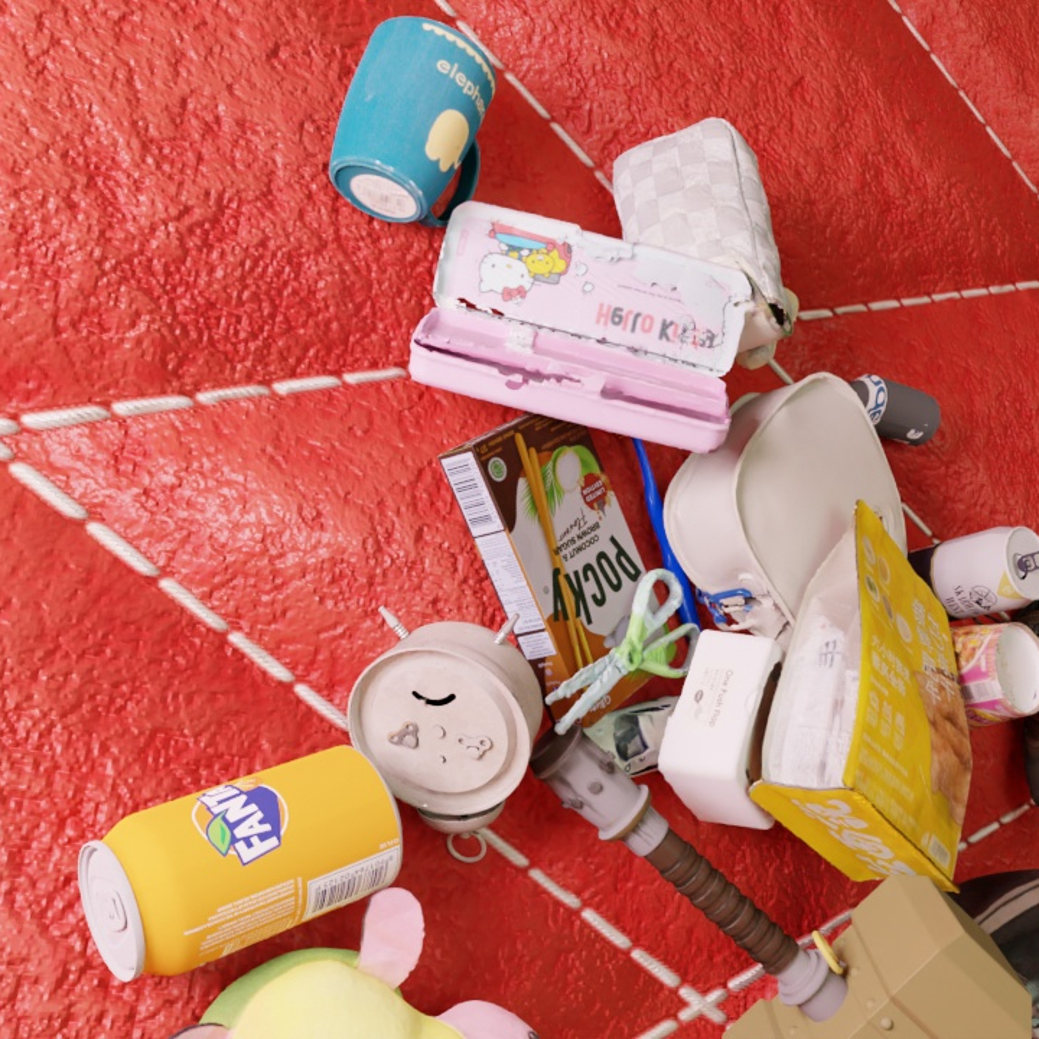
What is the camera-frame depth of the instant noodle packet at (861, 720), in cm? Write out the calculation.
Opposite edges: (878, 517), (821, 856)
Physical size across the view ~ 23.4 cm
Size in the image = sqrt((878 - 821)**2 + (856 - 517)**2) = 344 px
Focal length ~ 1320 px
Distance = focal length * physical size / size in the image = 1320 * 23.4 / 344 = 89.8 cm
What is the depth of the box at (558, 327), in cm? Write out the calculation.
Opposite edges: (433, 284), (734, 359)
Physical size across the view ~ 19.7 cm
Size in the image = sqrt((734 - 433)**2 + (359 - 284)**2) = 310 px
Distance = focal length * physical size / size in the image = 1320 * 19.7 / 310 = 83.9 cm
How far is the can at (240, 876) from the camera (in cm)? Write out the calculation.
Opposite edges: (85, 917), (398, 813)
Physical size across the view ~ 16.5 cm
Size in the image = sqrt((398 - 85)**2 + (917 - 813)**2) = 330 px
Distance = focal length * physical size / size in the image = 1320 * 16.5 / 330 = 66.0 cm
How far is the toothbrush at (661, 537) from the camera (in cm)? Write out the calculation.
Opposite edges: (636, 439), (691, 623)
Physical size across the view ~ 13.5 cm
Size in the image = sqrt((691 - 636)**2 + (623 - 439)**2) = 192 px
Distance = focal length * physical size / size in the image = 1320 * 13.5 / 192 = 92.8 cm
